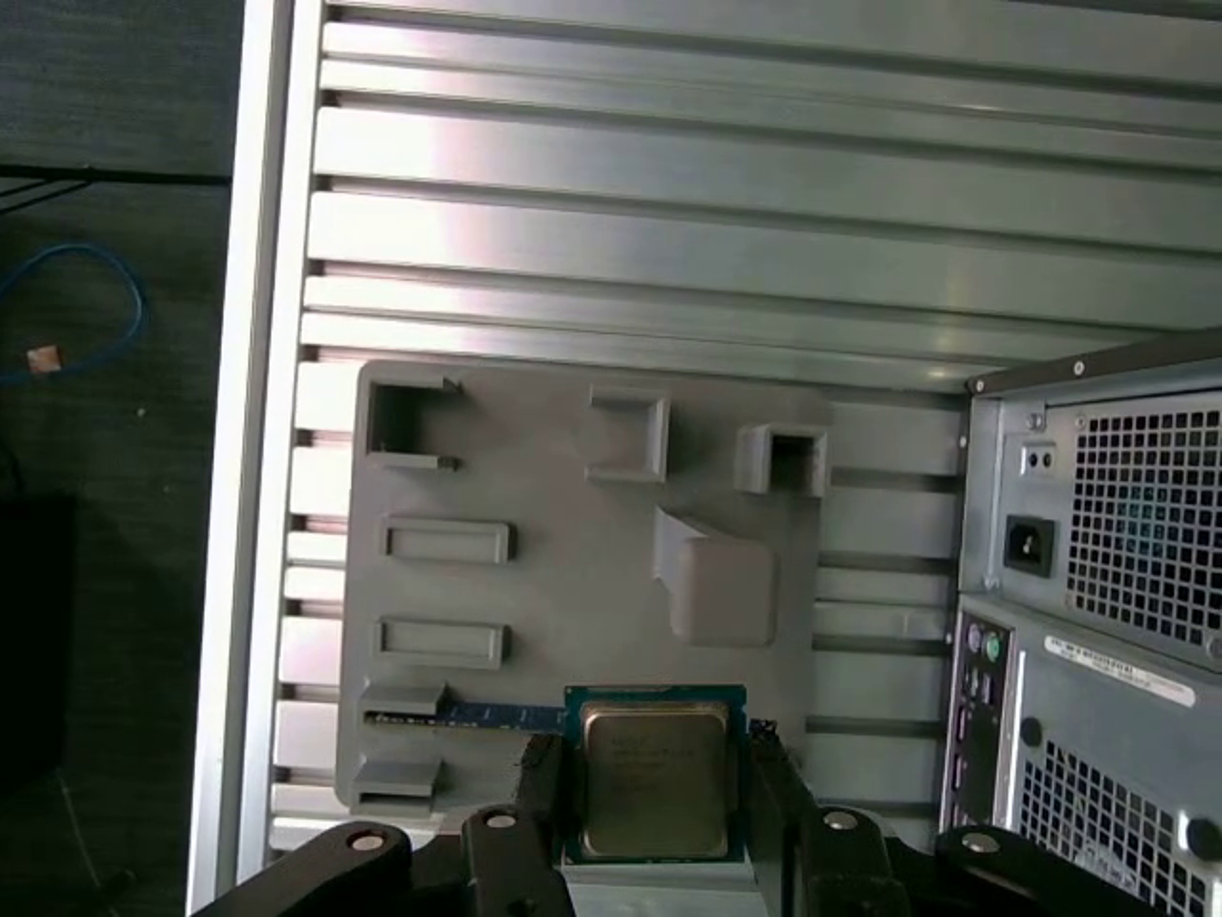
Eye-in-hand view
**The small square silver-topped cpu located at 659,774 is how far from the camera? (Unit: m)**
0.152 m.

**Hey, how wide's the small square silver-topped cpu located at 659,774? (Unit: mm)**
29 mm.

